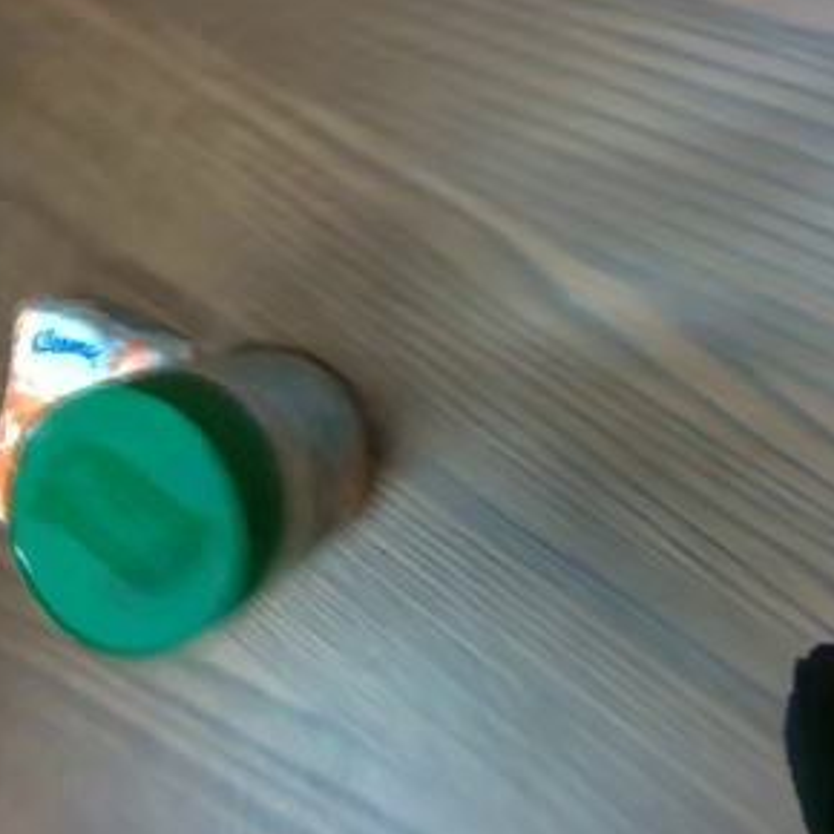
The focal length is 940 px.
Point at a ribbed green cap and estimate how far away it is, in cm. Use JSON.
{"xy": [145, 496], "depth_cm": 20.9}
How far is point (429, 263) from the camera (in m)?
0.271
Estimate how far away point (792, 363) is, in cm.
23.8
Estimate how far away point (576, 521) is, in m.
0.262
